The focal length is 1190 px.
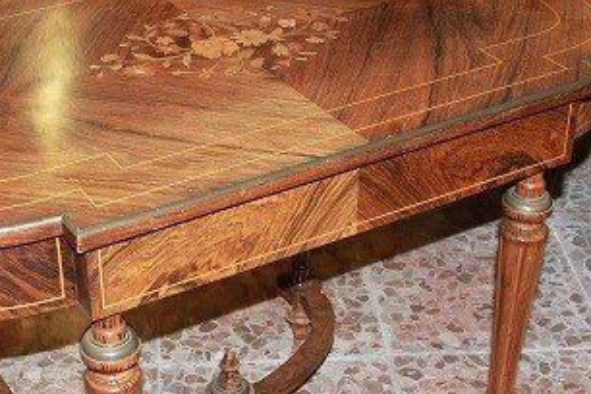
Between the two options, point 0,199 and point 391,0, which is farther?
point 391,0

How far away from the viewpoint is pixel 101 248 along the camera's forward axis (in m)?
1.22

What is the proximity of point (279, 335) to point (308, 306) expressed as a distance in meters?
0.15

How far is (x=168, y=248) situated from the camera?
4.21ft

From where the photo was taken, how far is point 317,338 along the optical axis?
210cm

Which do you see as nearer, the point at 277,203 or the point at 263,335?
the point at 277,203

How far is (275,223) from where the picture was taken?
1.35 meters

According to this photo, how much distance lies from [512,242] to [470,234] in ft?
3.17

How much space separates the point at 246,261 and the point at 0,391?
0.75m

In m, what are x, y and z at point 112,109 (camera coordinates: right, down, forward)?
(-0.22, -0.10, 1.42)

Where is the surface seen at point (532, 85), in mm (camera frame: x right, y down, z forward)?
(288, -134, 1487)

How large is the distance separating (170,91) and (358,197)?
27 cm

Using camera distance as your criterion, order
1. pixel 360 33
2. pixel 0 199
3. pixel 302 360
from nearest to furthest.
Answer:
pixel 0 199 → pixel 360 33 → pixel 302 360

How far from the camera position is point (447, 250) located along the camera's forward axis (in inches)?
101

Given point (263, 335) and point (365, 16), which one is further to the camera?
point (263, 335)

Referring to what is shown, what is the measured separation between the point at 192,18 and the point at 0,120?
1.22 ft

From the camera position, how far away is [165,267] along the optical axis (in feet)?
4.25

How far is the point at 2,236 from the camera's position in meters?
1.19

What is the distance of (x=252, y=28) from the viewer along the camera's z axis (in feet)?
5.33

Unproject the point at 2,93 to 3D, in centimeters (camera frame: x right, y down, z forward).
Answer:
(-36, -13, 145)

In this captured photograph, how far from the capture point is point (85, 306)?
1.27 metres

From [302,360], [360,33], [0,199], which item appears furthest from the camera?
[302,360]

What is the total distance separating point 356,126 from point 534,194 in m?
0.34
